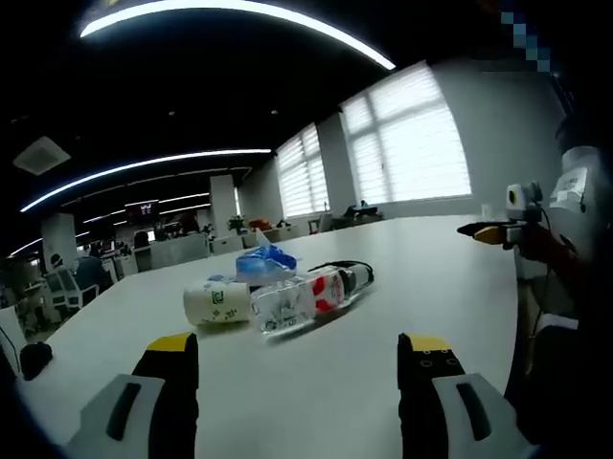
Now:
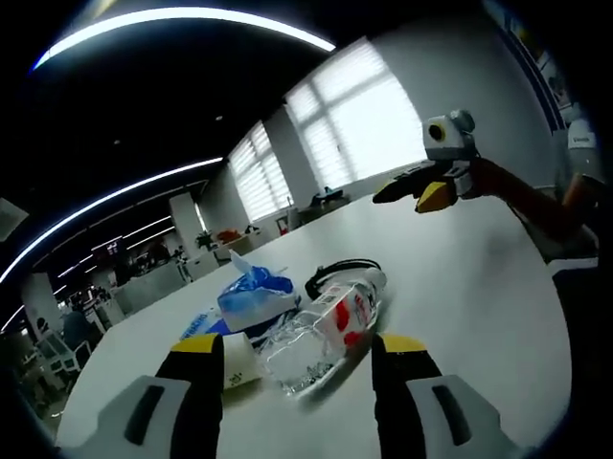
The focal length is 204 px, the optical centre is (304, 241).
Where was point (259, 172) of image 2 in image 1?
[302, 172]
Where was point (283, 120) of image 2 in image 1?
[336, 127]
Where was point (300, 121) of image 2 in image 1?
[351, 132]
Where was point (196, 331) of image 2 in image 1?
[211, 285]
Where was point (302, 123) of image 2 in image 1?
[352, 134]
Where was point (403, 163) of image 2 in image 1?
[441, 194]
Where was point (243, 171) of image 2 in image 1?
[288, 168]
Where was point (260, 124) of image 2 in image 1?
[312, 126]
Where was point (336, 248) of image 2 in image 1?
[348, 253]
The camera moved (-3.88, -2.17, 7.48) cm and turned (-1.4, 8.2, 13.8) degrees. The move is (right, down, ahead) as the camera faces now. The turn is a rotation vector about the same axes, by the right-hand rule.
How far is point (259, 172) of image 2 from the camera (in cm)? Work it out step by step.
In image 1: (302, 172)
Lens distortion: small
Without the rotation = (302, 172) rotated by (1.4, -8.2, -13.8) degrees = (255, 171)
Disparity in x = 255 - 259 = -4 px, too small to triangulate
Depth ≈ 413.1 cm
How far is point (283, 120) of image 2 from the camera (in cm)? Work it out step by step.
In image 1: (336, 127)
Lens distortion: too large to triangulate
Depth ≈ 303.8 cm
